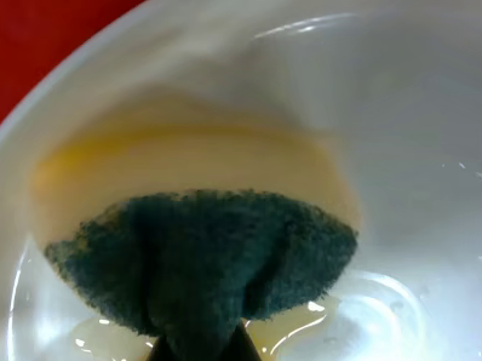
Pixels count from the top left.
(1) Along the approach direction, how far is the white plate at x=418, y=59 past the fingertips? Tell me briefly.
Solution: 6 mm in the pointing direction.
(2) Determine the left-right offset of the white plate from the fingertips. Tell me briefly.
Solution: Around 41 mm right.
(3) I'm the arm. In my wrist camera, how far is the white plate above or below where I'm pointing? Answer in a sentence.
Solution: I'd say 61 mm up.
